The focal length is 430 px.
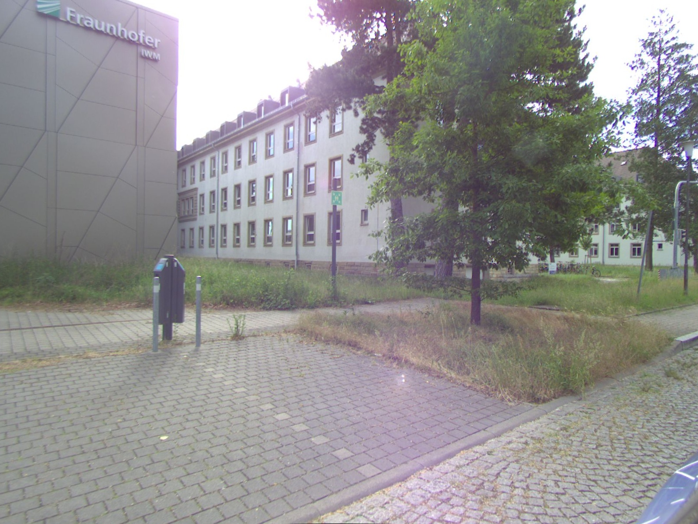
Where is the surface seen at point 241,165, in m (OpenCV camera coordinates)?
(-9.67, -8.34, 38.75)

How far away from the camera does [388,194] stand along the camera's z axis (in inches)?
379

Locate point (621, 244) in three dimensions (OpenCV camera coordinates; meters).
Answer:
(41.23, -2.54, 66.27)

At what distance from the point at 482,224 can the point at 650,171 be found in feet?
139

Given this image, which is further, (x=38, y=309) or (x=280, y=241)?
(x=280, y=241)

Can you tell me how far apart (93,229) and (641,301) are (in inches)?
684

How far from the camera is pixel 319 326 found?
26.4ft

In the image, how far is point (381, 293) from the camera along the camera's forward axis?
13.7m

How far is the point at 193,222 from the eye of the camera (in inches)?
1897

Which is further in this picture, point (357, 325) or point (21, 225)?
point (21, 225)

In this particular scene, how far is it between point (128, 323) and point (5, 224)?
8420 millimetres

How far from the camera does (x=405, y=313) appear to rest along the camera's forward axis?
10354 millimetres

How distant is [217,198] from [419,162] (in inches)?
1486

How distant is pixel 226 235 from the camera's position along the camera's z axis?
135 feet

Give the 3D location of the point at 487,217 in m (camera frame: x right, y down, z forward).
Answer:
(2.38, -0.74, 7.47)

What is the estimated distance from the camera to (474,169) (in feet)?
28.5

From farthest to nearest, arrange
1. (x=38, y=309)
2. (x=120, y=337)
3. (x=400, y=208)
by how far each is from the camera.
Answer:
(x=400, y=208) > (x=38, y=309) > (x=120, y=337)

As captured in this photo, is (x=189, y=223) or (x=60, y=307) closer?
(x=60, y=307)

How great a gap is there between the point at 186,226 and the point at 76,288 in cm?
4125

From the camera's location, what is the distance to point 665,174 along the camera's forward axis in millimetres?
40513

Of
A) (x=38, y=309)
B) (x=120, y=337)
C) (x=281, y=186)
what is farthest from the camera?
(x=281, y=186)

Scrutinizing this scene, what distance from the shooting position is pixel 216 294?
36.4ft

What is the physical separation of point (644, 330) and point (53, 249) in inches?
642
